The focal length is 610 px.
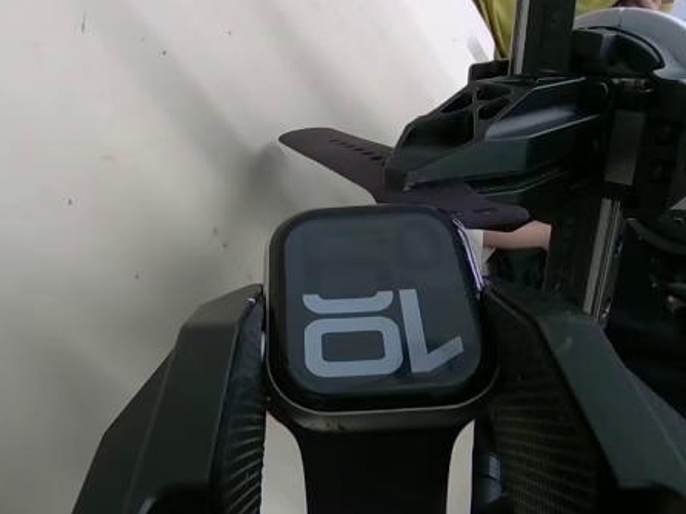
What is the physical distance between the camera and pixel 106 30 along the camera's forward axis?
0.177m

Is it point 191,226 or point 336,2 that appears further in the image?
point 336,2

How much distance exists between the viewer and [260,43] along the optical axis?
24.7cm

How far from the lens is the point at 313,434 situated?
87mm

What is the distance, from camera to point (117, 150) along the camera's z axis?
16.4 centimetres

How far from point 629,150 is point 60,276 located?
0.478ft

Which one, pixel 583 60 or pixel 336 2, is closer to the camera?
pixel 583 60

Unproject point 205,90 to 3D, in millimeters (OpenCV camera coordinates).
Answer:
(-47, -57, 206)

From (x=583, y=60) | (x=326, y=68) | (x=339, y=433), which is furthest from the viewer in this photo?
(x=326, y=68)

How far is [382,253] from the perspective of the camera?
98mm

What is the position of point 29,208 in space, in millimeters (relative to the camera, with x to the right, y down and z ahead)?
(-71, -11, 136)

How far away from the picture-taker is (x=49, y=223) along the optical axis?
0.138 meters

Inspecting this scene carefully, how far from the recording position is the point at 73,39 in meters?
0.165

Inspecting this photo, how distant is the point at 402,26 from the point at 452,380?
371 mm

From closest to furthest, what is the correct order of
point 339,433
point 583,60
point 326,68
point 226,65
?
point 339,433
point 583,60
point 226,65
point 326,68

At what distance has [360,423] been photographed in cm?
8.5

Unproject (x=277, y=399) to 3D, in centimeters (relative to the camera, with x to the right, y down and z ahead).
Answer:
(-0.9, 2.0, 8.4)

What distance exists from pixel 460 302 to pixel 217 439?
44 millimetres

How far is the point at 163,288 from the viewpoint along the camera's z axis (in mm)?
159

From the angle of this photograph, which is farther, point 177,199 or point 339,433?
point 177,199

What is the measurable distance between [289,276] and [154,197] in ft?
0.291

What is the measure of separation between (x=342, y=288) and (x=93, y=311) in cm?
7.4

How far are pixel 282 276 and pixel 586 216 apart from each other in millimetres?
113
